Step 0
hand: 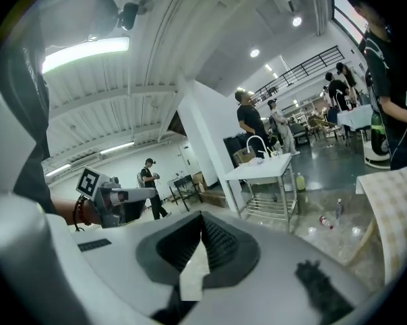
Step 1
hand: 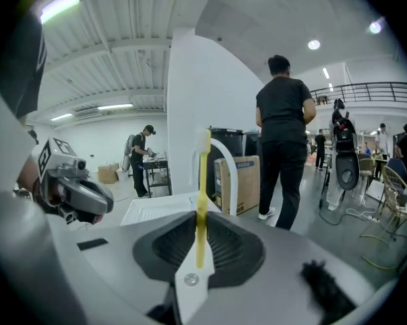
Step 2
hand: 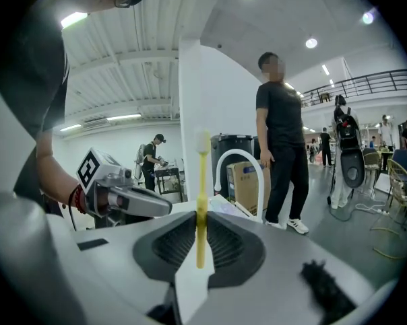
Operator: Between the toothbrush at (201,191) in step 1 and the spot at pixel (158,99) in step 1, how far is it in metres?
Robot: 3.50 meters
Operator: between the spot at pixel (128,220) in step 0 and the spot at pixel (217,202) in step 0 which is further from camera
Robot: The spot at pixel (217,202) in step 0 lies farther out.
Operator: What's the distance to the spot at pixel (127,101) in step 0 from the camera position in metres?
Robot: Its depth is about 1.56 meters.
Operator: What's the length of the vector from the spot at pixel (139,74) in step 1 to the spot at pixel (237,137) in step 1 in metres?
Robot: That's roughly 2.34 meters.
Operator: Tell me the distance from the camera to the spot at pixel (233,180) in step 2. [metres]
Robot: The spot at pixel (233,180) in step 2 sits about 0.96 meters away.
